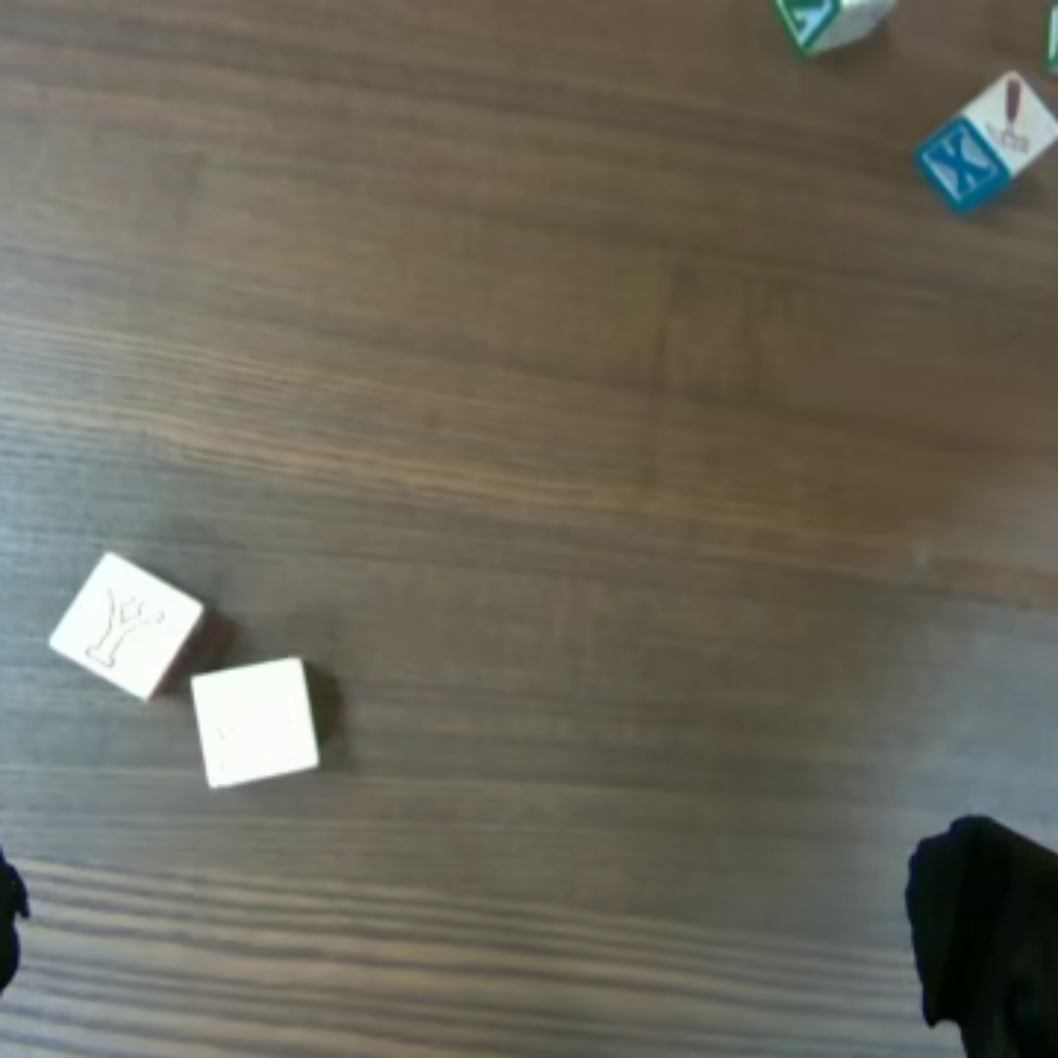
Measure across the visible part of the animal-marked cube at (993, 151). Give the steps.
Actual size ≈ 2.9 cm
Opposite edges: (962, 113), (1014, 177)
Size in the image = sqrt((1014 - 962)^2 + (177 - 113)^2) = 82 px
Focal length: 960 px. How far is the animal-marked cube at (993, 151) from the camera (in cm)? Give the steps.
Depth = focal length * actual size / size in the image = 960 * 2.9 / 82 = 34.0 cm
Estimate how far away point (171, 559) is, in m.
0.29
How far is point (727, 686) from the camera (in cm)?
31.6
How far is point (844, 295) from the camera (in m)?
0.34
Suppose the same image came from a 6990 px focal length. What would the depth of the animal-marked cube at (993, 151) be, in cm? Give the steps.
Depth = focal length * actual size / size in the image = 6990 * 2.9 / 82 = 247.2 cm
